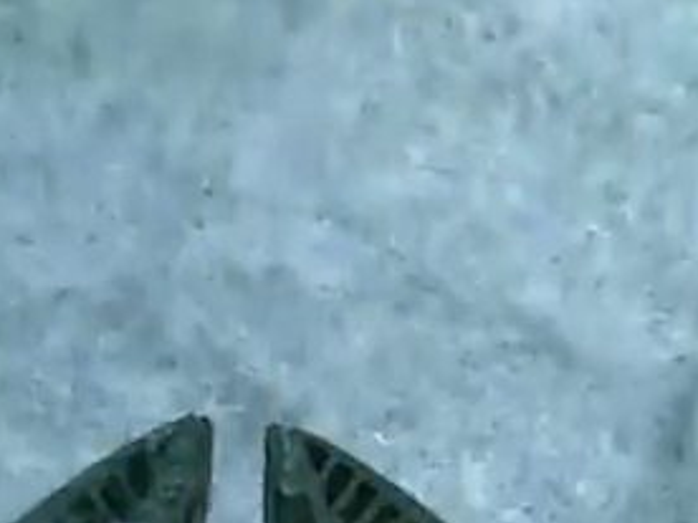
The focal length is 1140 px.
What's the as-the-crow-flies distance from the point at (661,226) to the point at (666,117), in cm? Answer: Around 1.4 cm.
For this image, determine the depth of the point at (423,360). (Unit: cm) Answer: Around 13.6 cm.
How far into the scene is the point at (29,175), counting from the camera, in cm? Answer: Around 13.5 cm.
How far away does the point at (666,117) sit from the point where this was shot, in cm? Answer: Around 14.1 cm.
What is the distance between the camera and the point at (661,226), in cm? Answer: Around 14.0 cm.
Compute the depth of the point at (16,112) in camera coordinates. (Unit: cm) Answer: Around 13.6 cm.
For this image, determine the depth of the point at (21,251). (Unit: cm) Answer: Around 13.4 cm.
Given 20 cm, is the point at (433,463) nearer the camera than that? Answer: Yep.
